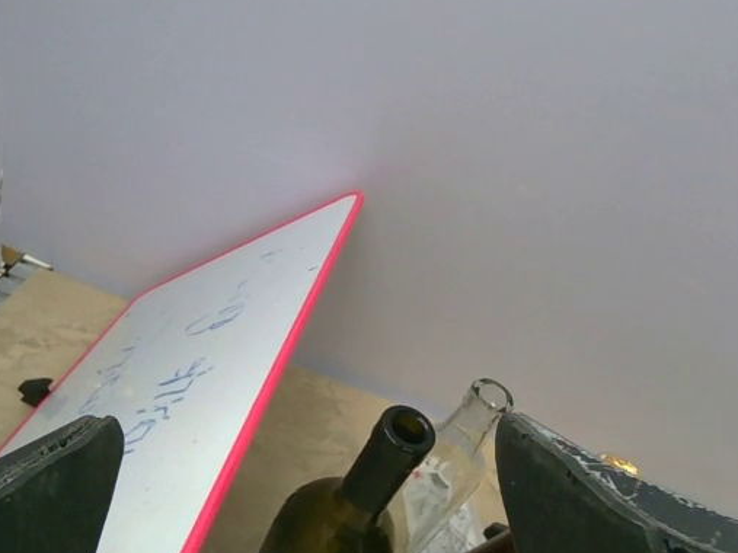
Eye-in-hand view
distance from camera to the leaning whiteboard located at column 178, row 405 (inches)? 14.9
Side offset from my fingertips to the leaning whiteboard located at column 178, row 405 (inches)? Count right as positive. -3.5
